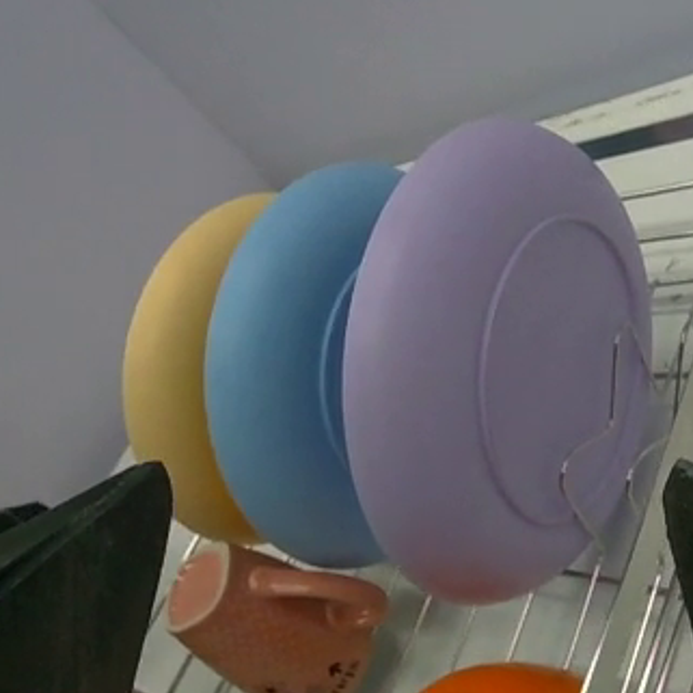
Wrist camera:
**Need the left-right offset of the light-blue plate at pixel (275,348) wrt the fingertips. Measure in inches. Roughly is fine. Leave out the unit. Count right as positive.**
-2

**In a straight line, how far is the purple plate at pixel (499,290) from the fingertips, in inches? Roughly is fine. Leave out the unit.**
6

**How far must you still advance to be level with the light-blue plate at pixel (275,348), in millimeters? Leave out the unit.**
139

